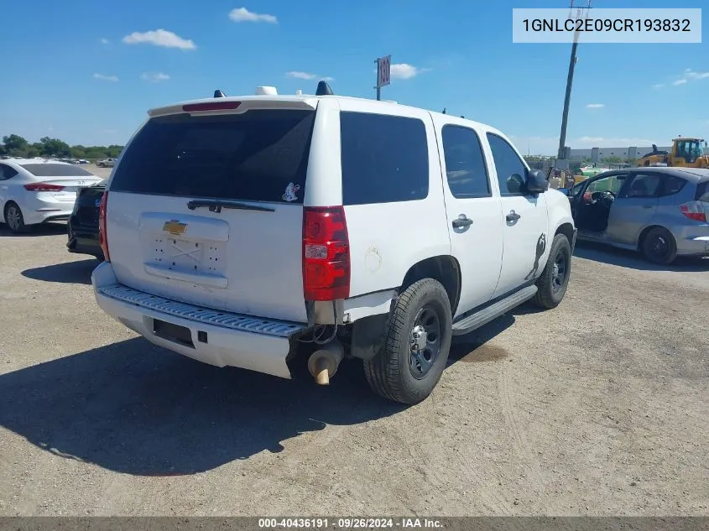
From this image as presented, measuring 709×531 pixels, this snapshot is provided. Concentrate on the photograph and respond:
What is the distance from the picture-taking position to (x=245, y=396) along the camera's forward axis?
13.2ft

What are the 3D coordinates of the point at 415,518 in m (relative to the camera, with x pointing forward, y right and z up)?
(2.75, 0.31, -1.27)

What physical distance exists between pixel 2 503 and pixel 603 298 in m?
6.71

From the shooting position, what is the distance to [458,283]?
4199 mm

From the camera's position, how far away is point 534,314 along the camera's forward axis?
6.31 meters

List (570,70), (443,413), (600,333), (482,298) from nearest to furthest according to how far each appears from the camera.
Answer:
(443,413)
(482,298)
(600,333)
(570,70)

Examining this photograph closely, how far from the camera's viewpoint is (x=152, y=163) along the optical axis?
12.3ft

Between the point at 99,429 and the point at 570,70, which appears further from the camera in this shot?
the point at 570,70

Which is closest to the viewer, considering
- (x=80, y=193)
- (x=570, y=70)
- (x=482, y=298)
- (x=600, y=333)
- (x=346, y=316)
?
(x=346, y=316)

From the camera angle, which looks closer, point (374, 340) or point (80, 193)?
point (374, 340)

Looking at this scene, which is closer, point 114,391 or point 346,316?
point 346,316

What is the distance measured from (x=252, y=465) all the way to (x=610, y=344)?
3814mm

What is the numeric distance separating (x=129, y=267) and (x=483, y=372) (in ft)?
9.50

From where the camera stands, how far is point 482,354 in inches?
197

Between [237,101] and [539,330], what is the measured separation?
3919 millimetres

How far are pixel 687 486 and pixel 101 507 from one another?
3.16 meters

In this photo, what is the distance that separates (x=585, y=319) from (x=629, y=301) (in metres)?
1.24

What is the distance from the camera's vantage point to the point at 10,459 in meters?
3.16

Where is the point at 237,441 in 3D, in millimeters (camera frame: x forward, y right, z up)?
(3420, -728, -1100)

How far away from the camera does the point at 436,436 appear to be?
11.6ft

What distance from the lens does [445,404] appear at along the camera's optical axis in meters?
3.98

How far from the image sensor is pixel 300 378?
14.4 feet

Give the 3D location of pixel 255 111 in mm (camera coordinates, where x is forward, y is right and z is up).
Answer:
(3344, -604, 937)
